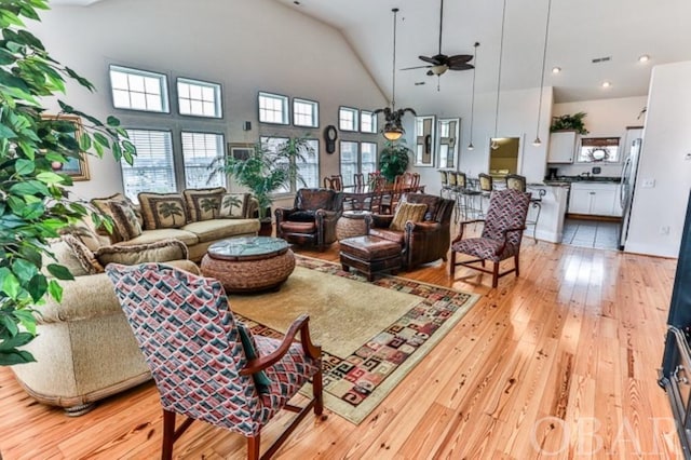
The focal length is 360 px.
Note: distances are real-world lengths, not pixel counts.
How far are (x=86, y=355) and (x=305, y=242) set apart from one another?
374cm

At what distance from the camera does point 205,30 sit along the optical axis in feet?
19.9

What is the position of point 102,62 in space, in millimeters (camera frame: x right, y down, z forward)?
(-3309, -2282, 4922)

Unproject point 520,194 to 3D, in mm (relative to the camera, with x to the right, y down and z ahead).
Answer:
(2143, -429, 4422)

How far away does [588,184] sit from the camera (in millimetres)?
8484

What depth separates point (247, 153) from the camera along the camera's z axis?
704cm

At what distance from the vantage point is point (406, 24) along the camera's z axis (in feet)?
24.8

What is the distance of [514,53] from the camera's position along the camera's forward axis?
7609 millimetres

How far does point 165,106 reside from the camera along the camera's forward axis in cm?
577

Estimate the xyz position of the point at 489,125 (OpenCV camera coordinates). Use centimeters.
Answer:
(378, -273, 948)

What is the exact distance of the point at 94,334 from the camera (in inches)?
82.0

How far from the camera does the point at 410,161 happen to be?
1116 cm

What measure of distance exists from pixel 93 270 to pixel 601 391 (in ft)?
10.9

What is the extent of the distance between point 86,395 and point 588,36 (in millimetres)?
8692

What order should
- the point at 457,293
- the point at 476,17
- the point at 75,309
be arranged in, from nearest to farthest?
the point at 75,309
the point at 457,293
the point at 476,17

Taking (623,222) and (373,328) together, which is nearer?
(373,328)

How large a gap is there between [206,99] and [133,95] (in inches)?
49.8

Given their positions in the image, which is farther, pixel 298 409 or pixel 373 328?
pixel 373 328

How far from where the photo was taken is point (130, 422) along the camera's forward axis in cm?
208

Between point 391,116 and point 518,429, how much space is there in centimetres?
649

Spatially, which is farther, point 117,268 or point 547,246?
point 547,246

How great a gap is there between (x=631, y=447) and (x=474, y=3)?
6.98 meters

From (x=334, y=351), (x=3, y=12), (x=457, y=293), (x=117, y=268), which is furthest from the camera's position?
(x=457, y=293)
